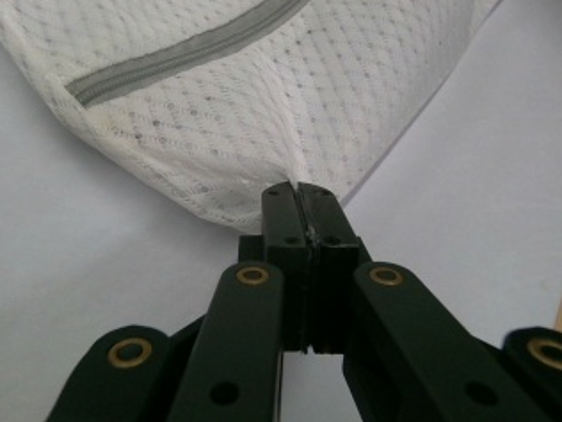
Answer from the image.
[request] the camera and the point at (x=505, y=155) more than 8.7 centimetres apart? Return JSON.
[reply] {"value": true}
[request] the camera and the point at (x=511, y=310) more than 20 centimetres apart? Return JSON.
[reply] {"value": false}
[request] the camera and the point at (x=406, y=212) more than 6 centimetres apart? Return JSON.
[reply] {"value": true}
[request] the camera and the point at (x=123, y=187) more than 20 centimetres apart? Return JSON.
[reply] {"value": false}
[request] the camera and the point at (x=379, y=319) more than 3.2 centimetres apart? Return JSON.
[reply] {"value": true}
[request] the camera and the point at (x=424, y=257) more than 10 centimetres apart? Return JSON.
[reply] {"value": true}
